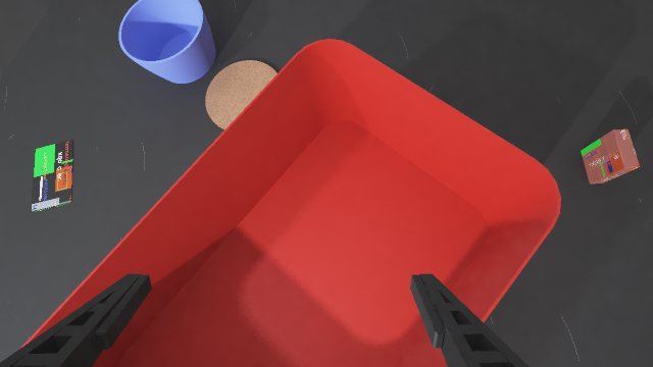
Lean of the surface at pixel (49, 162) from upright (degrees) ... 90 degrees
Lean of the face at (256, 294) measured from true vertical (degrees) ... 90 degrees
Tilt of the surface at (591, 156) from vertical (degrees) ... 0 degrees
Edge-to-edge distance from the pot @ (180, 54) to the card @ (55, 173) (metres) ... 0.138m
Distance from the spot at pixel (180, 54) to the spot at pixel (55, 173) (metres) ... 0.226m
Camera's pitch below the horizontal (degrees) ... 72 degrees
